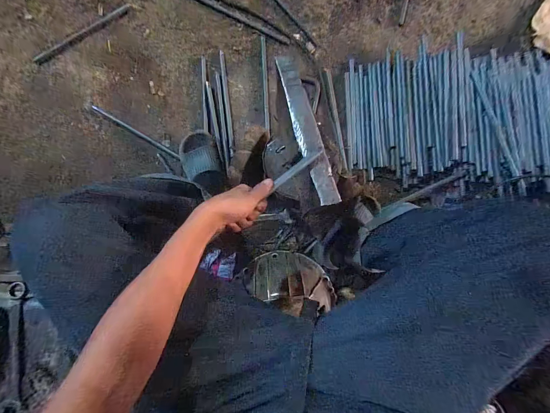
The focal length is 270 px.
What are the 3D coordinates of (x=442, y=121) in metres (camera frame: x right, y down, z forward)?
(0.501, -0.254, 0.801)

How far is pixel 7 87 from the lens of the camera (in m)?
0.794

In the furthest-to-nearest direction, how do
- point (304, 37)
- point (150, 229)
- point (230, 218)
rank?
point (304, 37) > point (150, 229) > point (230, 218)

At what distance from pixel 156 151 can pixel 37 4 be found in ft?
1.903

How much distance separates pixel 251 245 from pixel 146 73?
63.2 centimetres

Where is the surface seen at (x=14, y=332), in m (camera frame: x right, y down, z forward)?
(-0.424, 0.205, 0.436)

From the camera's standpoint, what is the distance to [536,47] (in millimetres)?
823

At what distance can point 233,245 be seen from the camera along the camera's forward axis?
0.831 metres

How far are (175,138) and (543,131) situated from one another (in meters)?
1.074

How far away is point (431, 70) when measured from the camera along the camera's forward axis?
0.827 m

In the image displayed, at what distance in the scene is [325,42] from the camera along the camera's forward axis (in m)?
0.873

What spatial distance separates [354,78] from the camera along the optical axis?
2.833 feet

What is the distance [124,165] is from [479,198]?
1084mm

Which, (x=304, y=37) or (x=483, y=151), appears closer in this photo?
(x=483, y=151)

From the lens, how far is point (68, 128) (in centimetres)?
81.5

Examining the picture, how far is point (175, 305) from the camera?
1.079 feet

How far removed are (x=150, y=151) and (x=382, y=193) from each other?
0.738 meters

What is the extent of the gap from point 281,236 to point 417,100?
59.4cm

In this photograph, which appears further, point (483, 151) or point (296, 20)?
point (296, 20)

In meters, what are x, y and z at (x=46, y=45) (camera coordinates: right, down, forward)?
(-0.701, -0.493, 0.819)

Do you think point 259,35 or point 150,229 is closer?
point 150,229

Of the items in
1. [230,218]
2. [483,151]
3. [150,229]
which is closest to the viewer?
[230,218]

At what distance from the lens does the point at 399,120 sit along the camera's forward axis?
83.3 centimetres
